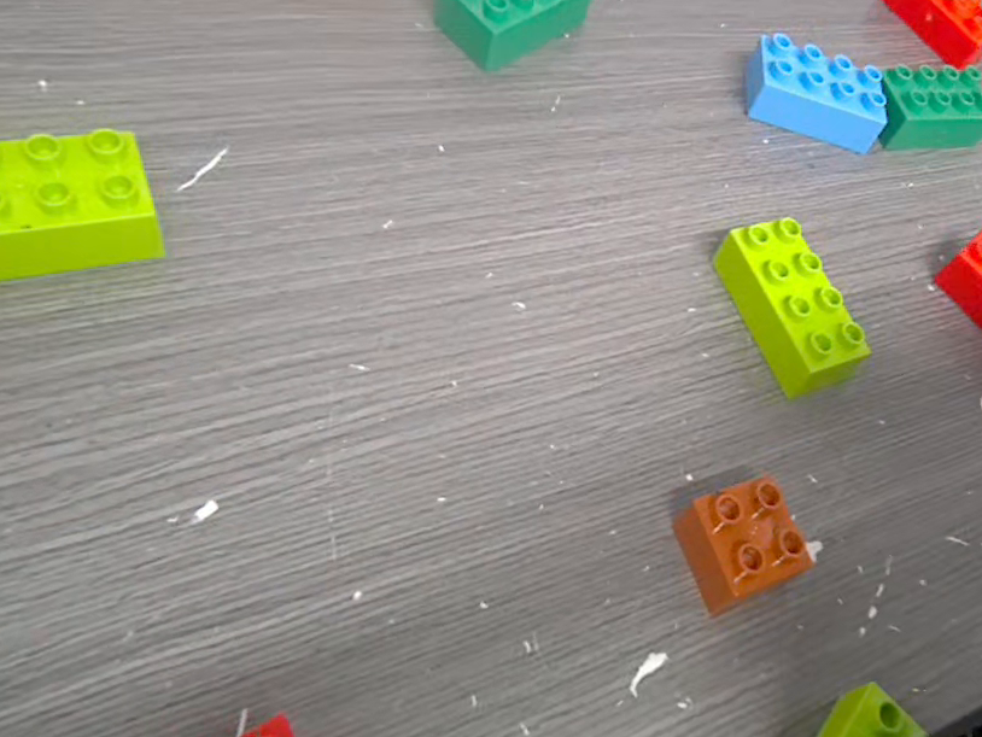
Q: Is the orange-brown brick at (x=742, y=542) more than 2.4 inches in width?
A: no
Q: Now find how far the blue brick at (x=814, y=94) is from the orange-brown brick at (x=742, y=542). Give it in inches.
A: 8.6 inches
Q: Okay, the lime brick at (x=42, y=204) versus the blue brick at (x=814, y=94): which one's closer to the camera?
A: the lime brick
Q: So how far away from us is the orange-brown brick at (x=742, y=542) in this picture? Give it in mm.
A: 256 millimetres
